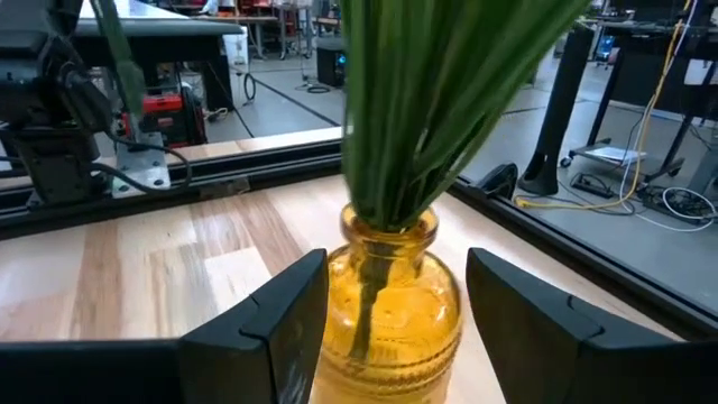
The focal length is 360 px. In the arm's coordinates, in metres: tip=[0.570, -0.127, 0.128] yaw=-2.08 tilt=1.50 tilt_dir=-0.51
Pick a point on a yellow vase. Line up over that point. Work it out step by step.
Yellow vase: pixel (392, 303)
Spot straight below the gripper: (398, 265)
Error right in the image ≈ -0.002 m
Error up in the image ≈ -0.002 m
Image right, in the arm's axes = (cos(yaw), sin(yaw)) = (cos(-2.08), sin(-2.08)) = (-0.487, -0.873)
Image up, in the arm's axes = (-sin(yaw), cos(yaw)) = (0.873, -0.487)
Move = error right · image right + error up · image up = -0.002 · (-0.487, -0.873) + (-0.002) · (0.873, -0.487) = (-0.001, 0.003) m
Goal = tip + move = (0.570, -0.127) + (-0.001, 0.003) = (0.569, -0.124) m
Length of the move = √((-0.001)² + 0.003²) = 0.003 m
Lined up to begin with (within 0.02 m)? 0.003 < 0.02, so yes
